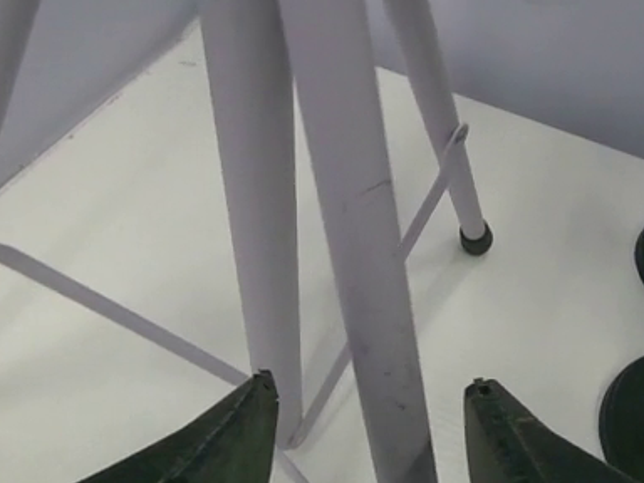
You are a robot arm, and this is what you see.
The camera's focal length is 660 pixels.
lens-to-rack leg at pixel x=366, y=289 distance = 11.7 cm
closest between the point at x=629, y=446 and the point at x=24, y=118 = the point at x=629, y=446
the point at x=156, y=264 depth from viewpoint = 39.2 cm
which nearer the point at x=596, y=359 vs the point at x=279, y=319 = the point at x=279, y=319
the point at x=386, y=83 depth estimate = 51.8 cm
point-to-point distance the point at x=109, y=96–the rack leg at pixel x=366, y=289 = 42.3 cm
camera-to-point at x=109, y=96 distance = 49.5 cm
